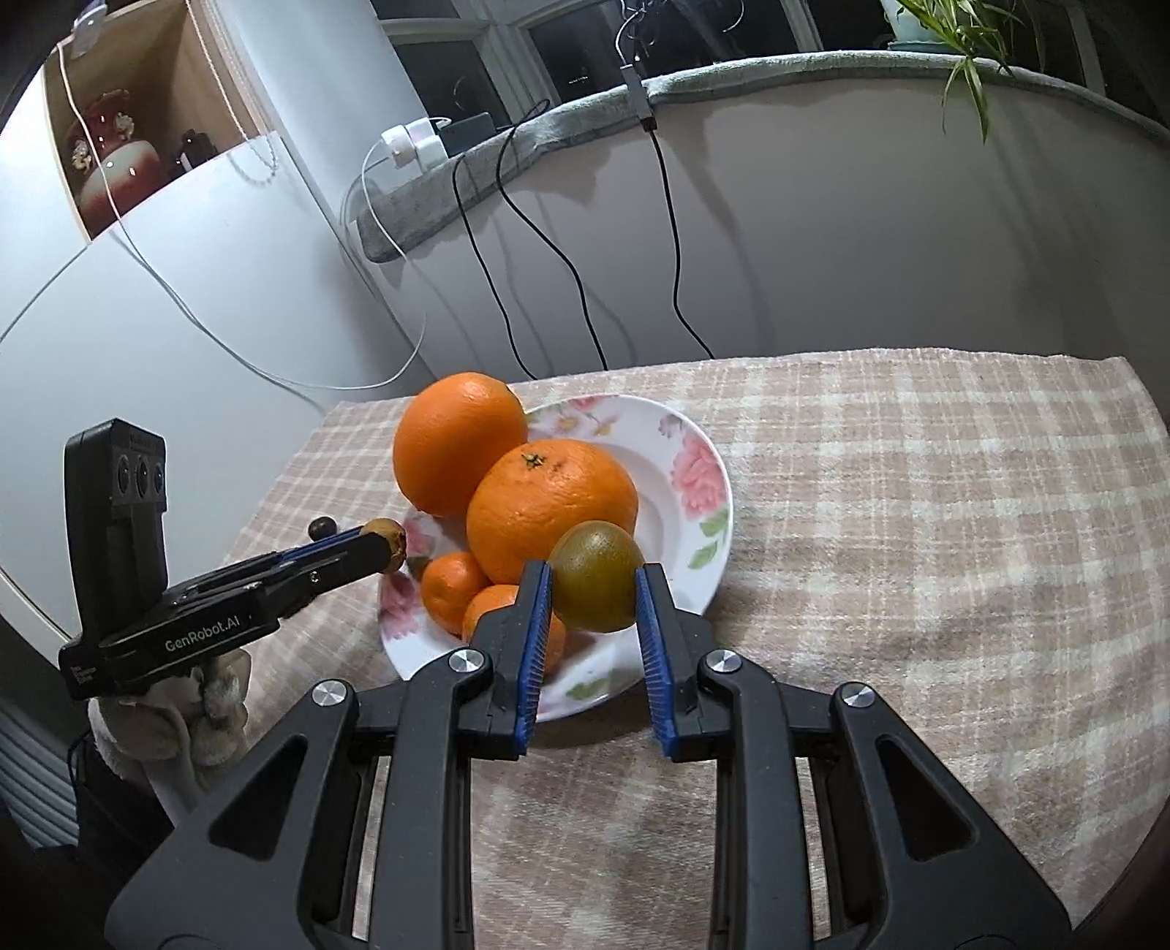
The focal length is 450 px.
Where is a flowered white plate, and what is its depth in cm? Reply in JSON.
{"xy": [676, 470], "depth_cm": 20.5}
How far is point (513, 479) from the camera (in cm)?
17.8
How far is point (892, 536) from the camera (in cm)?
16.1
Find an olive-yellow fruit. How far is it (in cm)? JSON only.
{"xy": [594, 559], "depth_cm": 12.4}
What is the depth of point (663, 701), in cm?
7.4
